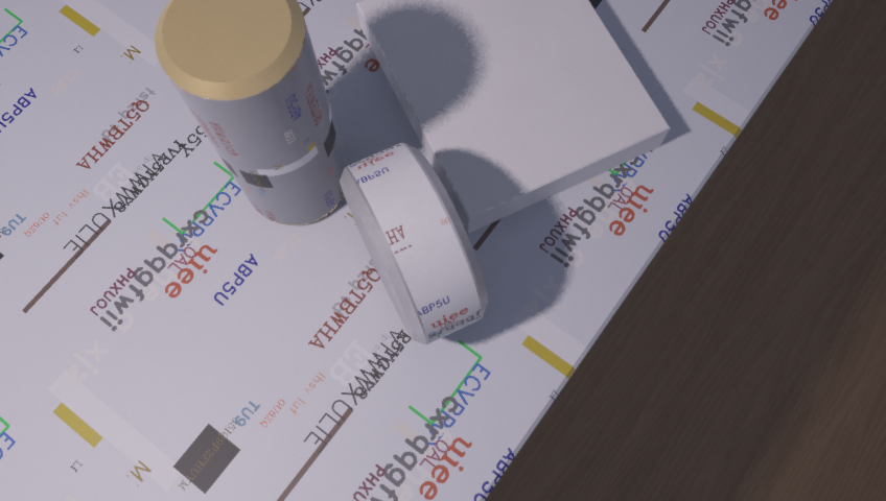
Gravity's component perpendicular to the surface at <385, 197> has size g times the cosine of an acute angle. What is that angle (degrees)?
11

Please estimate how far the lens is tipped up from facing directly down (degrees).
18

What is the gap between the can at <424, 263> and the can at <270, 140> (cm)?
0.9

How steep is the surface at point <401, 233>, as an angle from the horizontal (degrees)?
12

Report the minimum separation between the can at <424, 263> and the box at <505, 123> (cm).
1.4

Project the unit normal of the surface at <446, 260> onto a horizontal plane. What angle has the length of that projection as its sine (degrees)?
33

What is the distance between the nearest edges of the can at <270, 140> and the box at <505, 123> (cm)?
3.9

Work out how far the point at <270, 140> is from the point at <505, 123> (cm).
13.0

